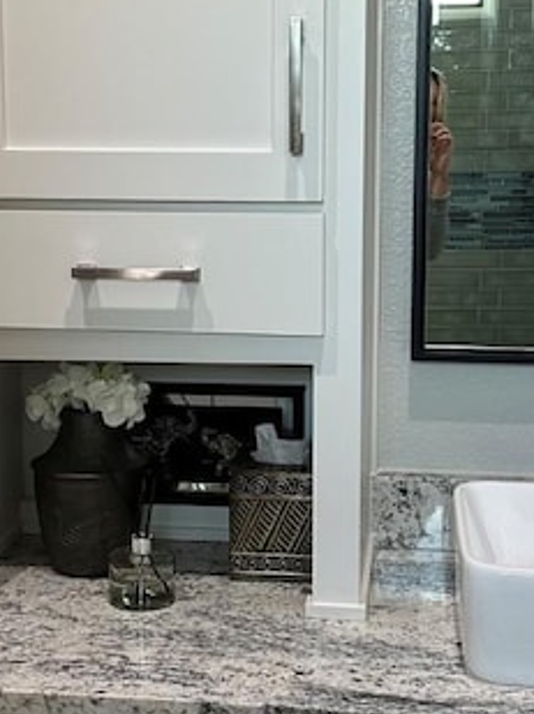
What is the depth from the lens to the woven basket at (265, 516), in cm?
166.3
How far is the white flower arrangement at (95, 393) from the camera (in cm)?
165.5
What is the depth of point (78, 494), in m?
1.67
